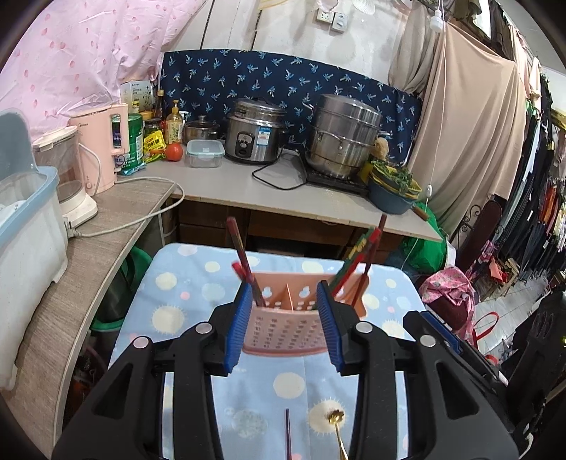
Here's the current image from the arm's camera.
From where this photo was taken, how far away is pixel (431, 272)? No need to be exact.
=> Approximately 95 cm.
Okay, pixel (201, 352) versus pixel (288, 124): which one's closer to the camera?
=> Pixel (201, 352).
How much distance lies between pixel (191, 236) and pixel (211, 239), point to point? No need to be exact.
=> Approximately 9 cm.
